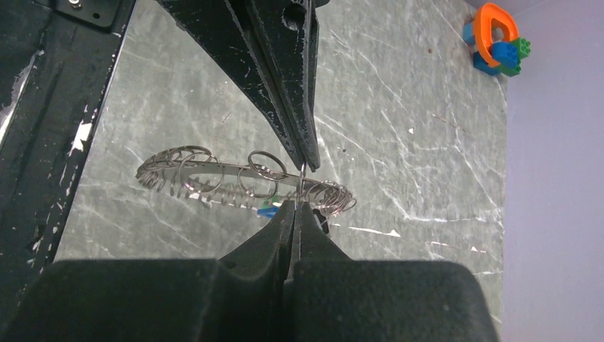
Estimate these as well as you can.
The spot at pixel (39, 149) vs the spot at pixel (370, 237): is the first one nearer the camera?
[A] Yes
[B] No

[A]

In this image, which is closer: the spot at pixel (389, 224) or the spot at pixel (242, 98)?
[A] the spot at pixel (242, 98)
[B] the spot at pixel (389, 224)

[A]

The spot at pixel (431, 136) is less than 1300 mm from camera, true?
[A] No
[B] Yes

[B]

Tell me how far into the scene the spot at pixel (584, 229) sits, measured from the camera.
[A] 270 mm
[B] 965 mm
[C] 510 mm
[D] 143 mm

[C]

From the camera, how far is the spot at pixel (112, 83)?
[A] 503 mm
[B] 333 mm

[B]

